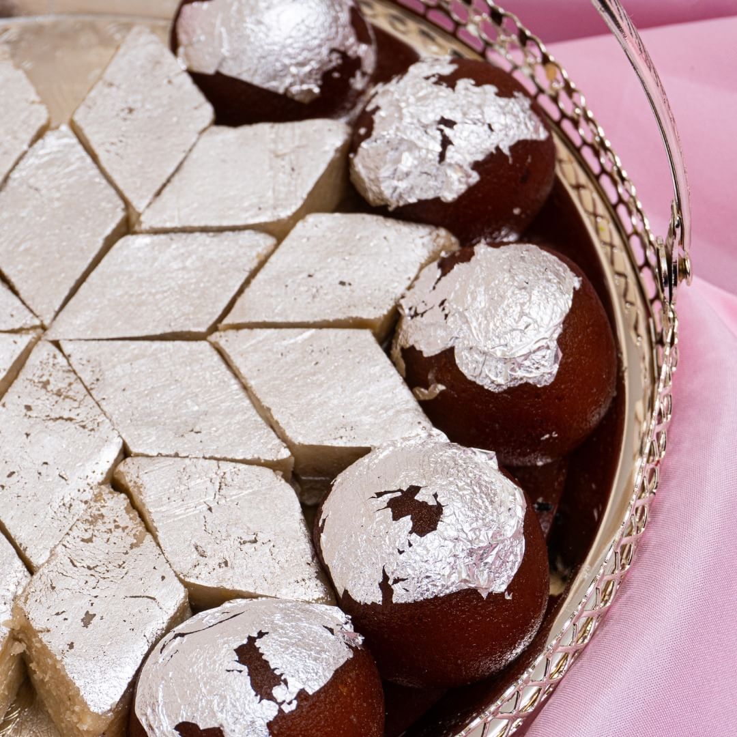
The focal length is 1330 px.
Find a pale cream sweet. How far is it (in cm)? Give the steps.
Pixel: (339, 273)
Edge pixels: (226, 318), (454, 238)
Size in pixels = √((454 − 226)² + (318 − 238)²) = 242 px
Actual size ≈ 4.8 cm
Depth = focal length × actual size / size in pixels = 1330 × 4.8 / 242 = 26.4 cm
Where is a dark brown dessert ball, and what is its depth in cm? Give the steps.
Pixel: (435, 561)
Edge pixels: (381, 447), (490, 674)
Size in pixels = √((490 − 381)² + (674 − 447)²) = 252 px
Actual size ≈ 4.3 cm
Depth = focal length × actual size / size in pixels = 1330 × 4.3 / 252 = 22.7 cm
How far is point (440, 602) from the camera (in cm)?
22.0
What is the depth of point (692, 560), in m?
0.25
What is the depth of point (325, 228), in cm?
26.8
